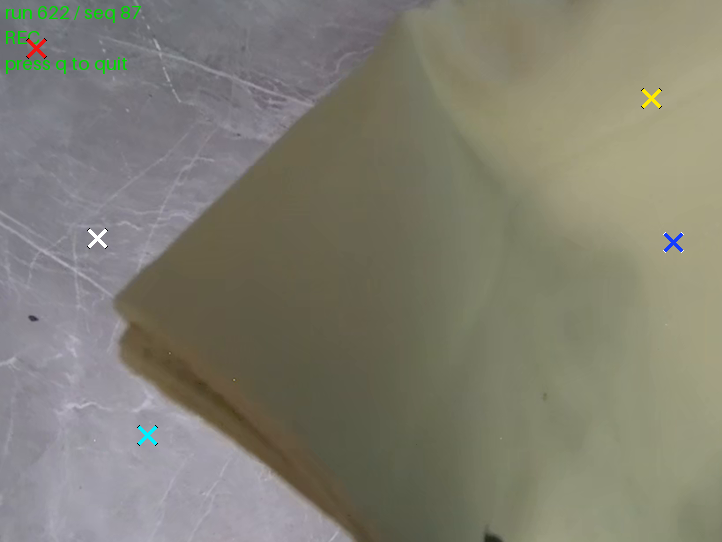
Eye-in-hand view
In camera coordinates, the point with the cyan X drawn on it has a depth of 274 mm.
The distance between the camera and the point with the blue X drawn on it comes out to 190 mm.
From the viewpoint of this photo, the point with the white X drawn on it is 260 mm away.
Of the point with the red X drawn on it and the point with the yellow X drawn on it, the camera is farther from the point with the red X drawn on it.
